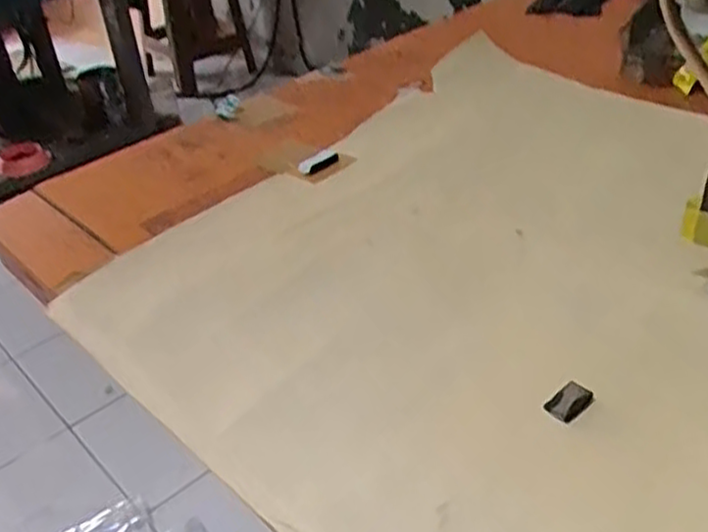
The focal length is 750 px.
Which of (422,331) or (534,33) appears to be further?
(534,33)

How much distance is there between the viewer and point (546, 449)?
0.346 meters

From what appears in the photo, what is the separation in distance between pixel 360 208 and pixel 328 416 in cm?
20.5

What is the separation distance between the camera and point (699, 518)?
312mm

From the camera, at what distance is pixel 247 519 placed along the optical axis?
4.679 feet

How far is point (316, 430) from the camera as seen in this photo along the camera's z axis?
36.9 centimetres

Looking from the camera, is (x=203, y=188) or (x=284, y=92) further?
(x=284, y=92)

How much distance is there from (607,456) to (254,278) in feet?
0.797

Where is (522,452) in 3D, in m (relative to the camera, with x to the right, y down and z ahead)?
(0.078, 0.086, 0.346)

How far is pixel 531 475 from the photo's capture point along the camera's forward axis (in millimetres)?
336

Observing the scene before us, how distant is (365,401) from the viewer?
385 mm

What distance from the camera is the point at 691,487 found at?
32.4 cm

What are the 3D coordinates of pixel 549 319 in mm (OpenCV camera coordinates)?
(109, 30, 415)

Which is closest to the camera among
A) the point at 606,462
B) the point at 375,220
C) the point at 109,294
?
the point at 606,462

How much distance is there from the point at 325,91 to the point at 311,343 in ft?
1.374

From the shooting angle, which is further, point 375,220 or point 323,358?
point 375,220

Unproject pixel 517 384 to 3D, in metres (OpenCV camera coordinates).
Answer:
(0.082, 0.060, 0.376)

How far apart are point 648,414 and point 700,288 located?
11.7 cm

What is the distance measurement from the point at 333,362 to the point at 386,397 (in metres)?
0.041

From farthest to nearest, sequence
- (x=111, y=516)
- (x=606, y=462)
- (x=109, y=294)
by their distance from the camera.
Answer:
(x=111, y=516) → (x=109, y=294) → (x=606, y=462)

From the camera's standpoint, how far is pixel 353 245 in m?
0.501

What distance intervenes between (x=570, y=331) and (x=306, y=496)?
0.552 feet

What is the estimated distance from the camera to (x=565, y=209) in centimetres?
53.3
